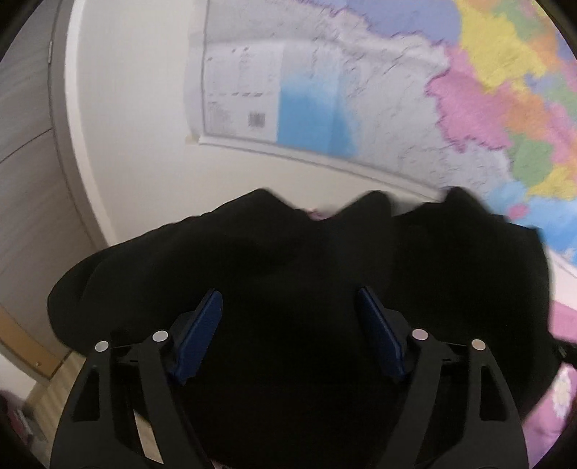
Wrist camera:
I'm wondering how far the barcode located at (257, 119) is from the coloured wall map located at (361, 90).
148 mm
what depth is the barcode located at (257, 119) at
280 mm
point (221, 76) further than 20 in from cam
No
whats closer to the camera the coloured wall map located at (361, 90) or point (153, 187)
The coloured wall map located at (361, 90)
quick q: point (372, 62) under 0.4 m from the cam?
Yes
